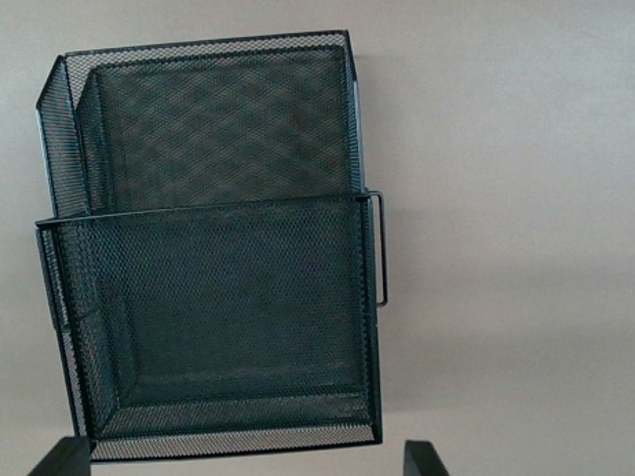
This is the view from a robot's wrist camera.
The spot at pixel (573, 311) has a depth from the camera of 56.6 cm.
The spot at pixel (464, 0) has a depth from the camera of 51.7 cm.
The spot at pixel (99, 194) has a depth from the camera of 50.1 cm.
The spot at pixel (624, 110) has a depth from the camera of 53.8 cm.
